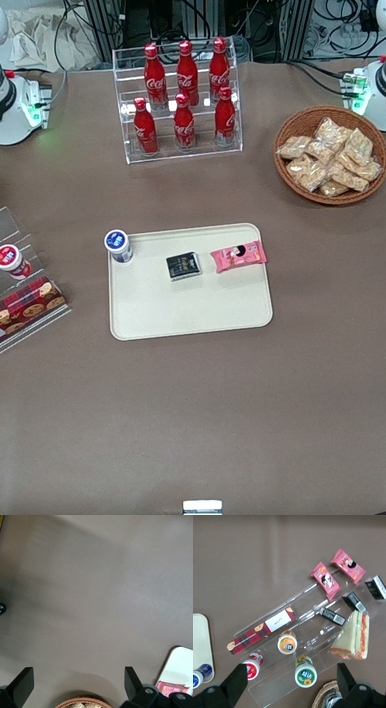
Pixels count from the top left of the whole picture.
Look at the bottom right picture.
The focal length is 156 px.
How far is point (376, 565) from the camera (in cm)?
60.6
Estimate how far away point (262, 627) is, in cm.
49.0
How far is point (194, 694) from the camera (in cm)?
59.7
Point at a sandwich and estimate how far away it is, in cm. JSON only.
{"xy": [352, 637], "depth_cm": 38.0}
